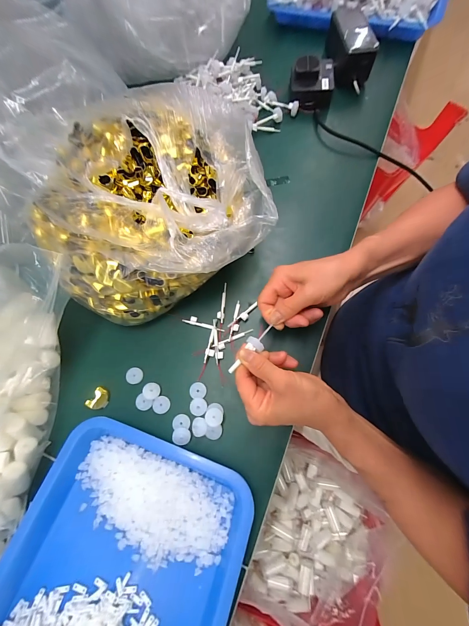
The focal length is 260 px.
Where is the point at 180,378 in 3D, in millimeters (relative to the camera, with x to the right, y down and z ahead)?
(-72, 86, 336)

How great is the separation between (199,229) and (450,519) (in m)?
0.372

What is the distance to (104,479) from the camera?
288mm

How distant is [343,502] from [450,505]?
38.0cm

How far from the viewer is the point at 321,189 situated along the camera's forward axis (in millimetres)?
422

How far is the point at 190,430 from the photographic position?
309mm

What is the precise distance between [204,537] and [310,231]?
16.16 inches

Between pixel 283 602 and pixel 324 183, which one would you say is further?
pixel 283 602

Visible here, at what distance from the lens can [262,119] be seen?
17.48 inches

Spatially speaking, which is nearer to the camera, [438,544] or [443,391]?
[443,391]

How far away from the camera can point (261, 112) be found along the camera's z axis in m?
0.462

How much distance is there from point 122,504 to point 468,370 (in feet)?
1.133

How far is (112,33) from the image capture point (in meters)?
0.436

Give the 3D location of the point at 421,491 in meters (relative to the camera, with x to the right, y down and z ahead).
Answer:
(0.181, 0.172, 0.248)

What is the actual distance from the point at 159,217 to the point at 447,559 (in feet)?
1.429

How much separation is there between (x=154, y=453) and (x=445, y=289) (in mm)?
339

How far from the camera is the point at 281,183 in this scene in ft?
1.383

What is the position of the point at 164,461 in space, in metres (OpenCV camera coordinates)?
(-0.081, 0.170, 0.294)

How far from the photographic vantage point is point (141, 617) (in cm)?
25.0

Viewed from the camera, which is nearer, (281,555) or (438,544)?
(438,544)

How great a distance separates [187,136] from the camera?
0.314 metres

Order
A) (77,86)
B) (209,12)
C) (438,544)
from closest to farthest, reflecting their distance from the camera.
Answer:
(438,544)
(77,86)
(209,12)

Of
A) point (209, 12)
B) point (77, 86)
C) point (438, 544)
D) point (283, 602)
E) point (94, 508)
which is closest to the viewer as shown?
point (438, 544)
